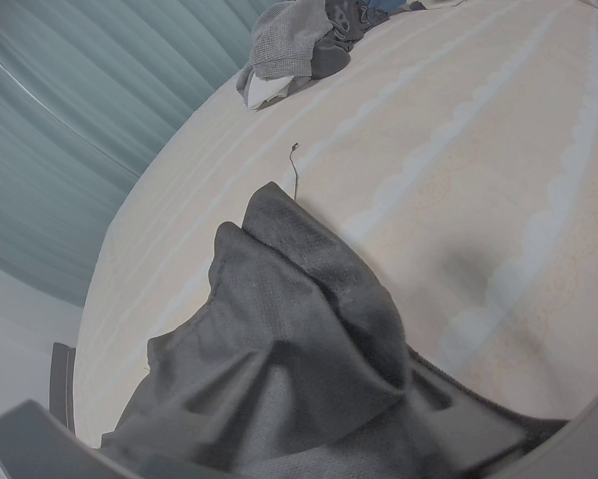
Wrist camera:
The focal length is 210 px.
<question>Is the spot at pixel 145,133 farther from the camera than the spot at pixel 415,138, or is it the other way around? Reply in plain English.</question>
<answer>Looking at the spot at pixel 145,133 and the spot at pixel 415,138, the one further back is the spot at pixel 145,133.</answer>
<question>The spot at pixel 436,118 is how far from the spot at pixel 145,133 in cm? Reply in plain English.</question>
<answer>The real-world distance between the spot at pixel 145,133 and the spot at pixel 436,118 is approximately 156.7 centimetres.</answer>
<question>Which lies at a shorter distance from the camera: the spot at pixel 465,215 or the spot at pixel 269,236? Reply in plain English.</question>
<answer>Of the spot at pixel 269,236 and the spot at pixel 465,215, the one nearer the lens is the spot at pixel 465,215.</answer>
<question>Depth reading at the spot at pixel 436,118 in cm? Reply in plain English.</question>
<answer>Along the camera's viewing axis, the spot at pixel 436,118 is 11.2 centimetres out.</answer>
